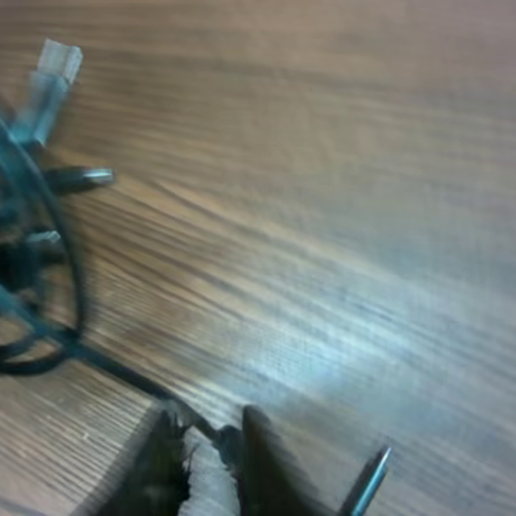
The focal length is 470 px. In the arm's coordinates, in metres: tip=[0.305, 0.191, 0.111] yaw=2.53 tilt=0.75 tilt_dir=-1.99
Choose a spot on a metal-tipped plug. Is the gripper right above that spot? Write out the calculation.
Metal-tipped plug: at (53, 78)
Spot straight below the gripper: (264, 413)
Error right in the image ≈ -0.130 m
Error up in the image ≈ 0.199 m
Image right, in the arm's axes = (cos(yaw), sin(yaw)) = (cos(2.53), sin(2.53)) = (-0.819, 0.574)
Image up, in the arm's axes = (-sin(yaw), cos(yaw)) = (-0.574, -0.819)
Move = error right × image right + error up × image up = -0.130 × (-0.819, 0.574) + 0.199 × (-0.574, -0.819) = (-0.008, -0.238) m
Target = tip + move = (0.305, 0.191) + (-0.008, -0.238) = (0.297, -0.047) m
Distance to move = √((-0.008)² + (-0.238)²) = 0.238 m
Lined up (within 0.02 m)? 0.238 ≥ 0.02, so no
